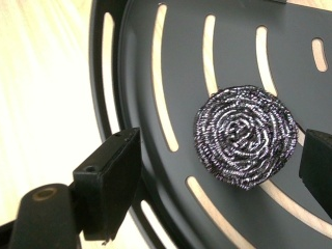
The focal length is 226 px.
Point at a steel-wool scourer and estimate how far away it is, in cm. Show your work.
Pixel: (246, 136)
Edges: (208, 99), (278, 170)
Size in the image = sqrt((278 - 208)**2 + (170 - 99)**2) = 100 px
True size ~ 5.5 cm
Distance from the camera = focal length * true size / size in the image = 226 * 5.5 / 100 = 12.4 cm
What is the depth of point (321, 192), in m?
0.082
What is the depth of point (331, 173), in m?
0.076
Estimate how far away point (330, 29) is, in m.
0.164
